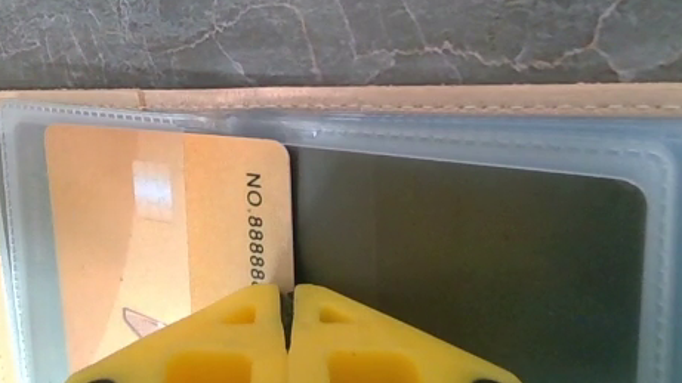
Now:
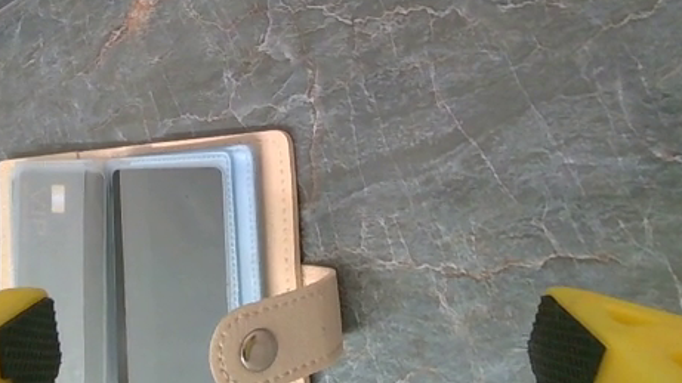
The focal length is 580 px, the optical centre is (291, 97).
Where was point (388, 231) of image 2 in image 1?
out of view
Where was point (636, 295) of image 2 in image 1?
out of view
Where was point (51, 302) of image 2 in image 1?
on the gripper
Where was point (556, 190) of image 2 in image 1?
out of view
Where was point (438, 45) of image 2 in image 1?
out of view
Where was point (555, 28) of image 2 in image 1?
out of view
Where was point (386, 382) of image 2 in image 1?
out of view
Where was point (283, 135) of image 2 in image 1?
out of view
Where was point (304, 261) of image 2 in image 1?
out of view
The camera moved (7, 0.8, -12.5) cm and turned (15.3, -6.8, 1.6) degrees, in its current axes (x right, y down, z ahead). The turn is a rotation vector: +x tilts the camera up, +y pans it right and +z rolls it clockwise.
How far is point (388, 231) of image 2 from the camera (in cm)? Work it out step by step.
Same point in image 1: out of view, so can't triangulate
Depth ~ 16.2 cm
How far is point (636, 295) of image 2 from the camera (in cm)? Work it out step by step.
Same point in image 1: out of view, so can't triangulate
Depth ~ 12.8 cm
